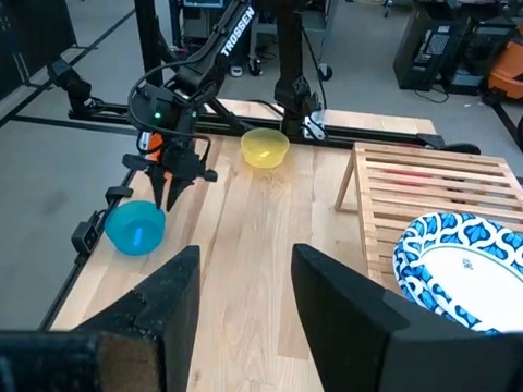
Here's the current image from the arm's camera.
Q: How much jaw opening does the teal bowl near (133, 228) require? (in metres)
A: about 0.113 metres
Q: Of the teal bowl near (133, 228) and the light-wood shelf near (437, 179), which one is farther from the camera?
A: the teal bowl
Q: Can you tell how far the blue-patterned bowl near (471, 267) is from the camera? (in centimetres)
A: about 42.9 centimetres
